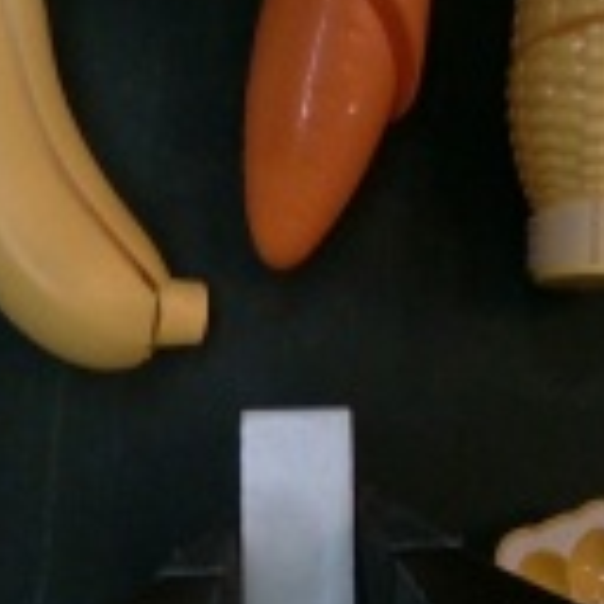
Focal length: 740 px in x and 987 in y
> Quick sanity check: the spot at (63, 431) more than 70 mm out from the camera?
yes
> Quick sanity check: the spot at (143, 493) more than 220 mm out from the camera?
no
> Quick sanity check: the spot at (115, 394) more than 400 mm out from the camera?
no
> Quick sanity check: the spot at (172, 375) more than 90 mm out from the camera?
yes
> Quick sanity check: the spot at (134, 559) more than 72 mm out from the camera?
yes
